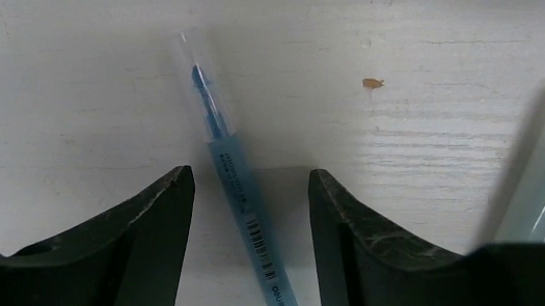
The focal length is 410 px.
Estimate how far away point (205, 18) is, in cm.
14.2
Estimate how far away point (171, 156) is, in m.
0.155
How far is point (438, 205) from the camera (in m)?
0.149
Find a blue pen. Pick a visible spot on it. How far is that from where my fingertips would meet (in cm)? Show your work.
Where the fingertips would meet: at (249, 178), depth ~ 14.9 cm
Blue pen: at (190, 45), depth ~ 14.4 cm
Ahead = object depth - fingertip depth = 14.4 - 14.9 = -0.5 cm
Right of the fingertips ~ -2.1 cm
Down from the fingertips ~ -4.8 cm
Straight-line distance = sqrt(ahead**2 + right**2 + down**2) = sqrt((-0.5)**2 + (-2.1)**2 + (-4.8)**2) = 5.3 cm
